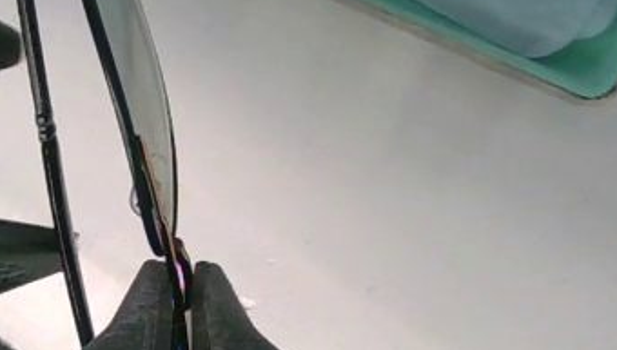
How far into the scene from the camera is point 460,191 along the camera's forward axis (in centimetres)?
27.8

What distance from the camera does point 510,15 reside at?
0.896 feet

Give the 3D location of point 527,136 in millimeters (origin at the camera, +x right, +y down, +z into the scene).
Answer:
(71, -13, 275)

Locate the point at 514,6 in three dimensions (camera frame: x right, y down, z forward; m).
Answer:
(0.067, -0.056, 0.273)

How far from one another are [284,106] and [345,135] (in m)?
0.025

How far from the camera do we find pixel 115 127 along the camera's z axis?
0.301 metres

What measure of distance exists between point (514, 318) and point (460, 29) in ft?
0.325

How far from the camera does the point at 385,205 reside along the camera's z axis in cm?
28.1

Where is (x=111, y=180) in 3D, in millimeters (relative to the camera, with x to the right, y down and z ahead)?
(-77, 2, 296)

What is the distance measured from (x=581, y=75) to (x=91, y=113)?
17.4 centimetres

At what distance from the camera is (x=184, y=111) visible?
29.3 centimetres

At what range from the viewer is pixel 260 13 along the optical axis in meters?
0.289

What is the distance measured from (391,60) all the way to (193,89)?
7.3cm

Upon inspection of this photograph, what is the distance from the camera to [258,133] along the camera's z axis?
0.288m

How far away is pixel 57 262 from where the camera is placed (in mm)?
152

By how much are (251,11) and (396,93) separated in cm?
6.1

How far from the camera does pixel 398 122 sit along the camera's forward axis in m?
0.281
